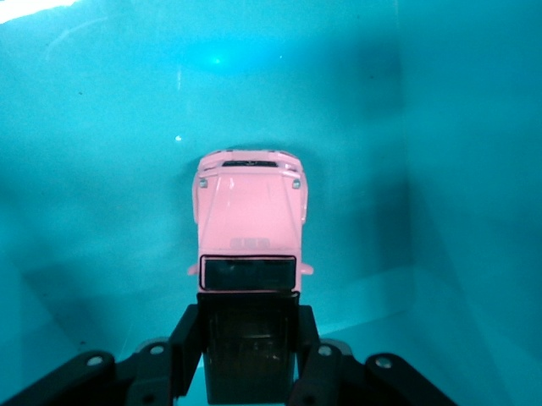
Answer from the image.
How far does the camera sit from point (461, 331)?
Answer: Depth: 17.2 centimeters.
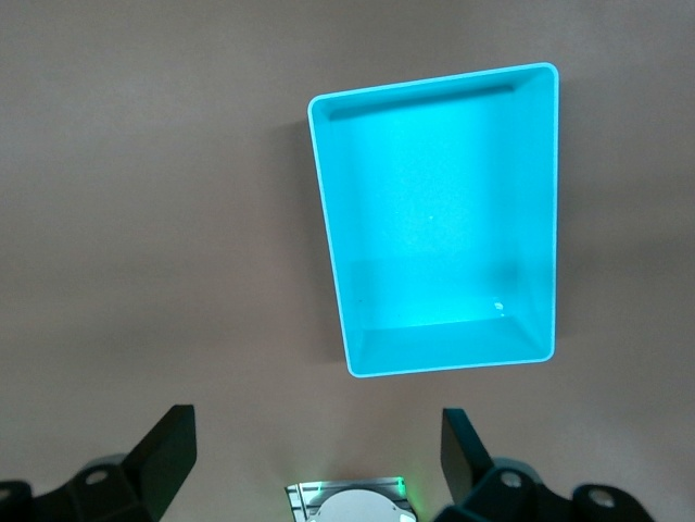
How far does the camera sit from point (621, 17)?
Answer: Depth: 45.7 centimeters.
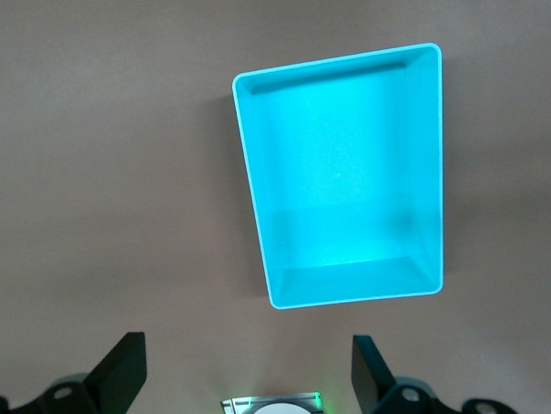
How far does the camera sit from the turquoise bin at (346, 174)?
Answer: Depth: 53.9 centimeters.
